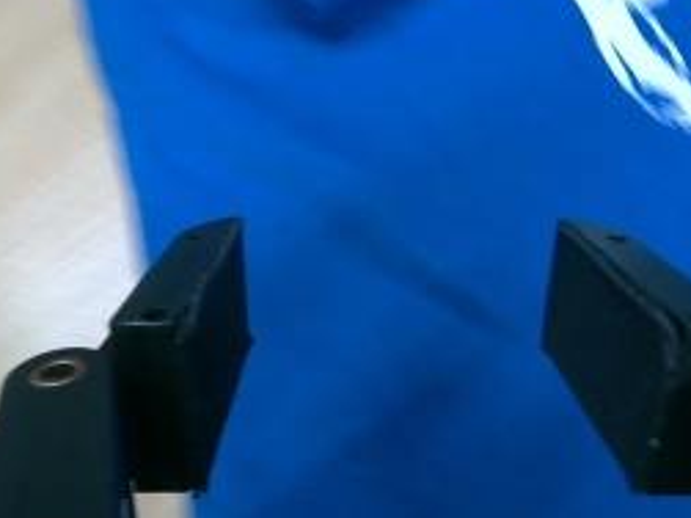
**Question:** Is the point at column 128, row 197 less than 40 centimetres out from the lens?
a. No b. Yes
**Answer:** b

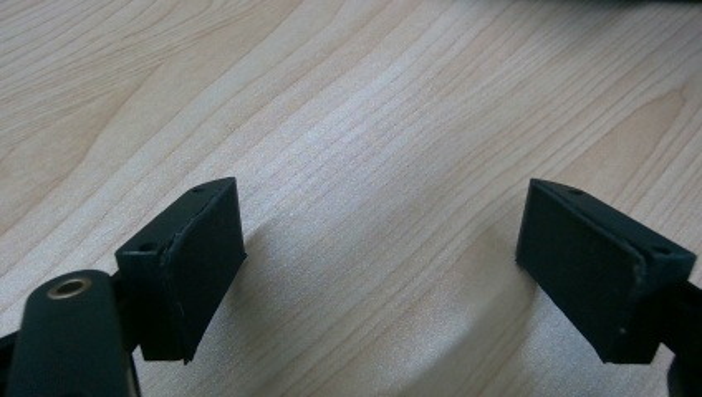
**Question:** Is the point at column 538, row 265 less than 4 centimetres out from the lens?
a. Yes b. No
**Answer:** b

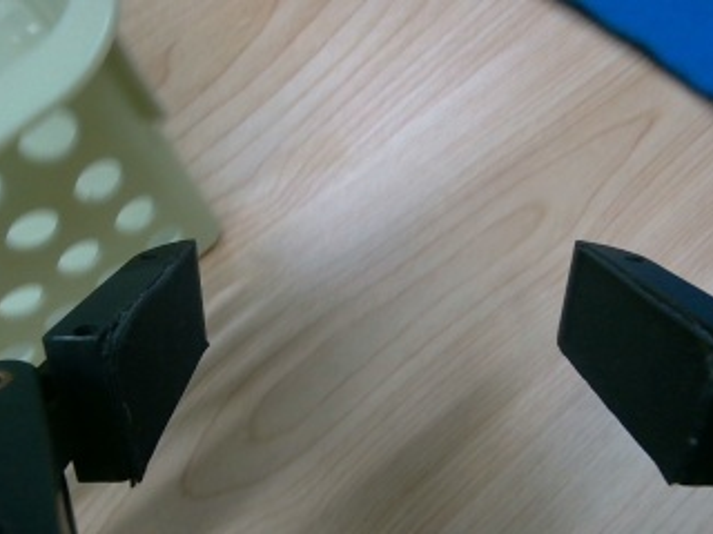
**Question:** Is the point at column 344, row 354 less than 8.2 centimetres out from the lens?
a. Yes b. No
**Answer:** b

